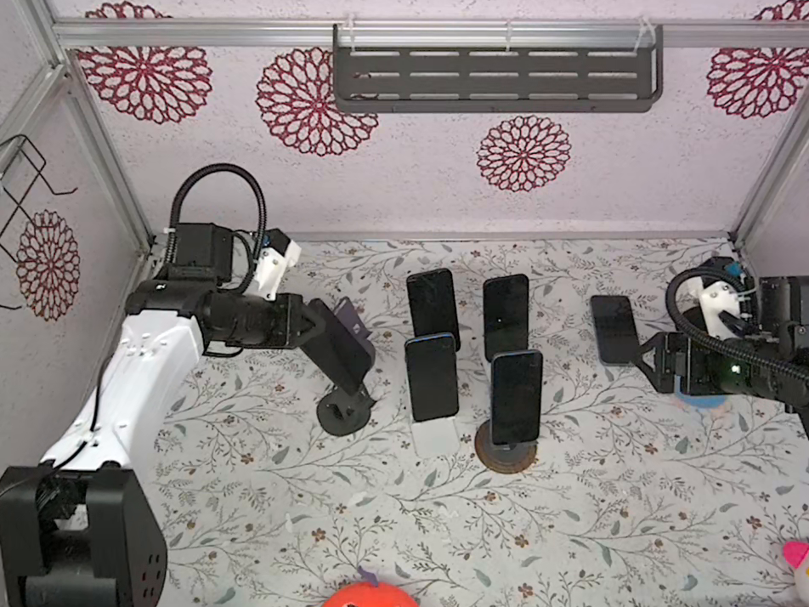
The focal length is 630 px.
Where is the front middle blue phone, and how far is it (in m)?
(432, 360), 0.880 m
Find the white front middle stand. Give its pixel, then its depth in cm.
(437, 439), 95.8 cm
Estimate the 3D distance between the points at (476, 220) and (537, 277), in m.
0.178
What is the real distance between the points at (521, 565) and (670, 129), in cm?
76.8
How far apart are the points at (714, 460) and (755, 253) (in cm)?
51.7
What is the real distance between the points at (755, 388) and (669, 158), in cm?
66.3
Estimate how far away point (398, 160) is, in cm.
115.3
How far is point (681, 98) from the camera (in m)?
1.059
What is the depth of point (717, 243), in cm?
123.9
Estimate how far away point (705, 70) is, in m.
1.025
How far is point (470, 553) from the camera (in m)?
0.861
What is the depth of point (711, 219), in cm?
125.2
